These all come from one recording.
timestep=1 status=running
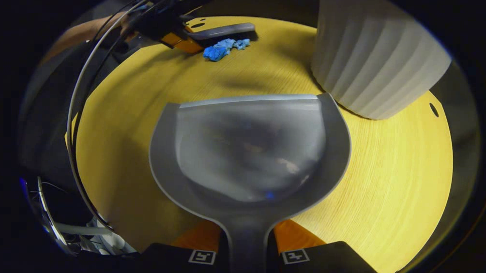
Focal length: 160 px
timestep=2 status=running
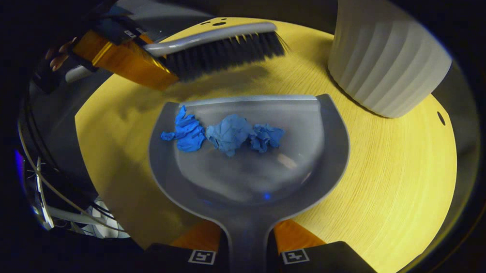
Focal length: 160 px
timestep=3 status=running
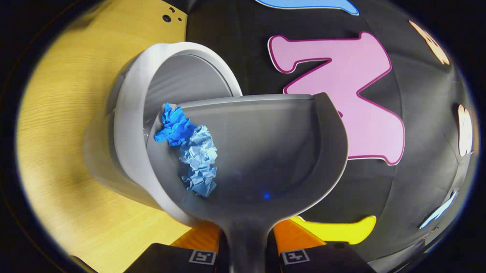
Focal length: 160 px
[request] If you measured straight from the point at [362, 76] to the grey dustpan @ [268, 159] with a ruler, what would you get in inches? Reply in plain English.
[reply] That's roughly 11.8 in.
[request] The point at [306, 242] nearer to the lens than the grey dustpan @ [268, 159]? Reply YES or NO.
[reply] YES
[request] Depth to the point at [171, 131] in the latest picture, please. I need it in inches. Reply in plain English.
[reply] Somewhere near 6.9 in.
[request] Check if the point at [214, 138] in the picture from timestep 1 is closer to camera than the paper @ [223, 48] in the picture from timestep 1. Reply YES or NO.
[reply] YES
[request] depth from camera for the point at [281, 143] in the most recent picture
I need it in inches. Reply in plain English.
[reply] Estimated at 6.6 in.
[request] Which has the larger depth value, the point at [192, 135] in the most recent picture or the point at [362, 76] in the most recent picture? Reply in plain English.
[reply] The point at [362, 76] in the most recent picture sits farther back.
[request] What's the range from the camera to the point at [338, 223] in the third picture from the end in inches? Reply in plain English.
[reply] Looks like 4.9 in.
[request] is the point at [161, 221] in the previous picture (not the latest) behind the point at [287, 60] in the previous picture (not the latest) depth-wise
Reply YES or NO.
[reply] NO
